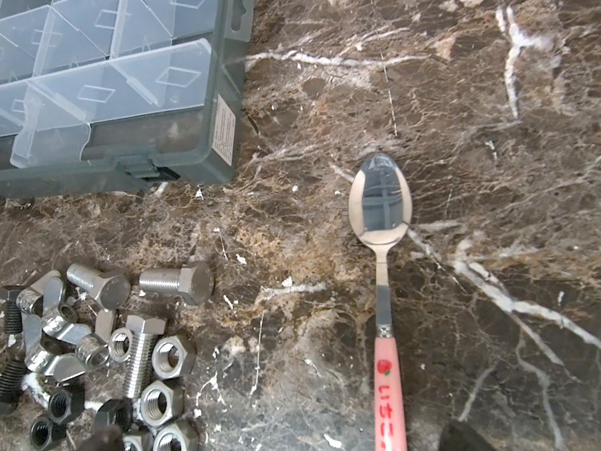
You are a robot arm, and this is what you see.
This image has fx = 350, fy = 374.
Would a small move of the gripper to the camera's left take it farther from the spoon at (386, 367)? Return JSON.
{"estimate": "yes"}
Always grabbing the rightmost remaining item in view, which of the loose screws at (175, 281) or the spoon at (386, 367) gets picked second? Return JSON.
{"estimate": "the loose screws"}
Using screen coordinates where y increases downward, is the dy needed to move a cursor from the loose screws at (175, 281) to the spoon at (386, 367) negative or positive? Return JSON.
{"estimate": "positive"}
